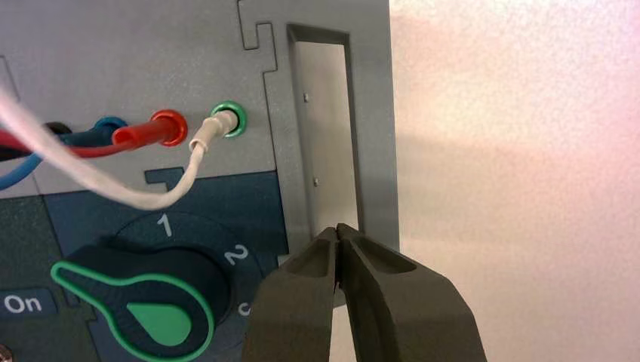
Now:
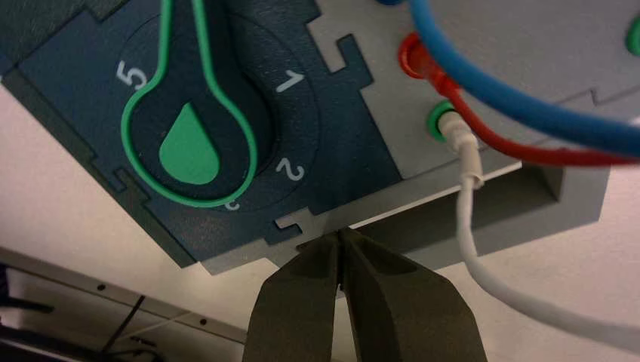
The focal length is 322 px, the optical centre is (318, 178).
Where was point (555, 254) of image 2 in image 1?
hidden
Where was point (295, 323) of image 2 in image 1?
on the gripper
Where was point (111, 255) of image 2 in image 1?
out of view
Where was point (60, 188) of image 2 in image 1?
out of view
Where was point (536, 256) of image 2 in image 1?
hidden
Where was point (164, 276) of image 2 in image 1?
out of view
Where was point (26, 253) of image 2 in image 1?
out of view
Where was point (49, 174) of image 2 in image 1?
out of view
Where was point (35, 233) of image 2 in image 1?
out of view
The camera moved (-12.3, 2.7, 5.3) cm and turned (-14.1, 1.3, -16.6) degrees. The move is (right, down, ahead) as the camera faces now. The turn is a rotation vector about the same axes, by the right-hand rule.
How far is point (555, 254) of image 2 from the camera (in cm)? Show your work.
Same point in image 1: hidden, so can't triangulate
Depth ~ 23.2 cm
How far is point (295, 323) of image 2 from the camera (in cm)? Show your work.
Same point in image 1: it moves with the camera, so can't triangulate
Depth ~ 7.0 cm
